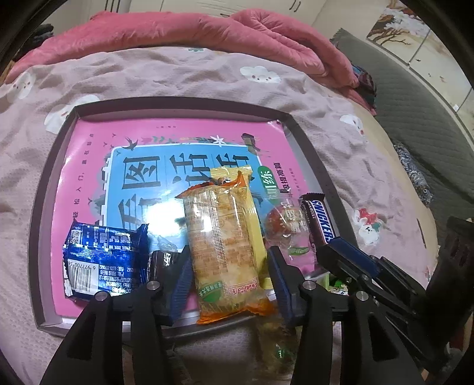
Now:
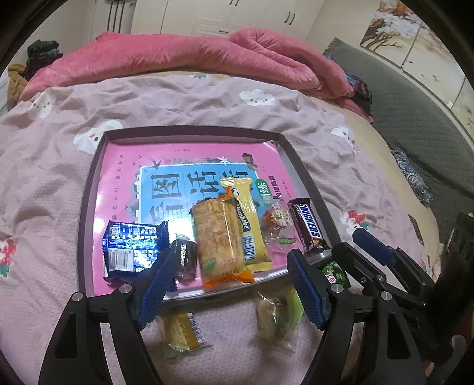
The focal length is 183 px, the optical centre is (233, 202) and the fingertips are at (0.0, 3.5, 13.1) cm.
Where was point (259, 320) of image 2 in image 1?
[260, 352]
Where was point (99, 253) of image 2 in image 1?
[59, 263]
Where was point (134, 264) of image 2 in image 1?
[99, 285]
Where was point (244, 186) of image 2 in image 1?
[245, 175]
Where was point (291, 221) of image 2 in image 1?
[305, 225]
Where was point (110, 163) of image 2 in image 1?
[77, 144]
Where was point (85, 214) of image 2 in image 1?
[40, 210]
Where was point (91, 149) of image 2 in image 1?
[60, 128]
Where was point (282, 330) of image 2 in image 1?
[288, 364]
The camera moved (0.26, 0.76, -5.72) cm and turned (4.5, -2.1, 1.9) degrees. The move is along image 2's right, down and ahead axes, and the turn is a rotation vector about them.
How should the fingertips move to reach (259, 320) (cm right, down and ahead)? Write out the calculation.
In image 1: (260, 352)
Lens distortion: too large to triangulate
Estimated depth: about 15.6 cm
Right of the camera: about 2.6 cm
Down from the camera: about 11.9 cm
From the fingertips = (right, down, depth) - fingertips = (2.6, 11.9, 15.6) - (0.0, 3.5, 13.1) = (2.6, 8.4, 2.5) cm
Between the fingers? no
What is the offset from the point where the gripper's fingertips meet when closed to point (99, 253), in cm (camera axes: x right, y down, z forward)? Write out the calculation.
In image 1: (59, 263)
Lens distortion: too large to triangulate
Estimated depth: about 14.8 cm
Right of the camera: about -14.0 cm
Down from the camera: about 5.3 cm
From the fingertips = (right, down, depth) - fingertips = (-14.0, 5.3, 14.8) - (0.0, 3.5, 13.1) = (-14.0, 1.8, 1.7) cm
Between the fingers? no
